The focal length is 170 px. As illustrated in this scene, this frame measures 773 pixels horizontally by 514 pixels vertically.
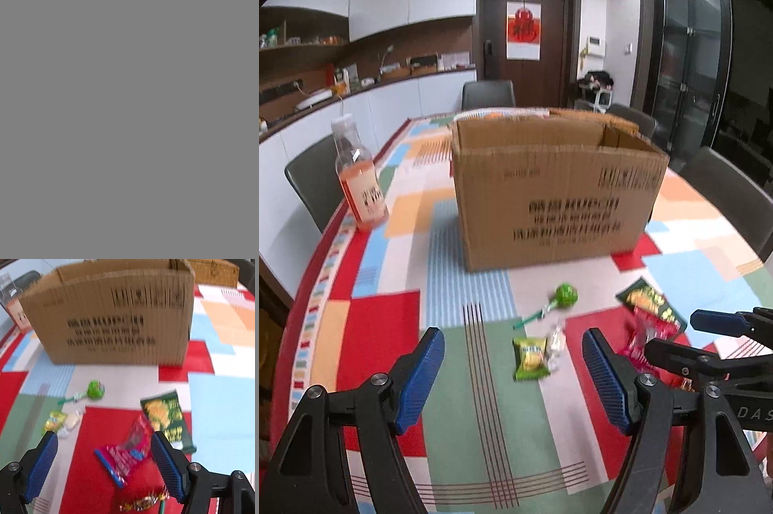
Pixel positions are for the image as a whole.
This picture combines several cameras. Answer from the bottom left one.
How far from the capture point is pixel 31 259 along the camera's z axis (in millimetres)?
936

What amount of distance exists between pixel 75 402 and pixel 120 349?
106mm

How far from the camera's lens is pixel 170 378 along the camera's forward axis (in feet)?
0.83

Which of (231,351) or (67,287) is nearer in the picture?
(67,287)

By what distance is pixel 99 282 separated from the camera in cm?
15.5

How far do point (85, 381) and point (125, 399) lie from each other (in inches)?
2.99

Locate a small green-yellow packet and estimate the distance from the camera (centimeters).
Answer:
(55, 420), 21.5 centimeters

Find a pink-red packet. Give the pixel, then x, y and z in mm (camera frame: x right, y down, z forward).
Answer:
(126,454), at (0, 73, 168)

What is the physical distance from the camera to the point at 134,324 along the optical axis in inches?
7.91

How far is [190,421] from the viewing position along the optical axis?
0.682 ft

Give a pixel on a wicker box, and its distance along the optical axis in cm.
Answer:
[212,270], 41.6 cm

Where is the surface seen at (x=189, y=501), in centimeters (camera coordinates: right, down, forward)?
(2.9, 5.0, 5.6)

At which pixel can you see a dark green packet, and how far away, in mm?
(167,418), 204 mm

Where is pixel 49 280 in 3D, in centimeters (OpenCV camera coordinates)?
(-13.7, -20.1, 23.9)

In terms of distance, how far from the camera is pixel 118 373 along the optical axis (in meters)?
0.27

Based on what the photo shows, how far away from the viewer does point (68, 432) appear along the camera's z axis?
0.21 m

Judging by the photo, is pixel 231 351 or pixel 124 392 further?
pixel 231 351

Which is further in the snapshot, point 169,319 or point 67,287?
point 169,319

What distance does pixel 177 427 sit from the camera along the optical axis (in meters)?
0.19

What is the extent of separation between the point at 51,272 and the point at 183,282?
250 mm

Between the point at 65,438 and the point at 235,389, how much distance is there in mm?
271

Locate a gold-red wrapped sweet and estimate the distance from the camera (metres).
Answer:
(142, 501), 0.140 metres

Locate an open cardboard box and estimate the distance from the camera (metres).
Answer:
(115,316), 0.193 metres
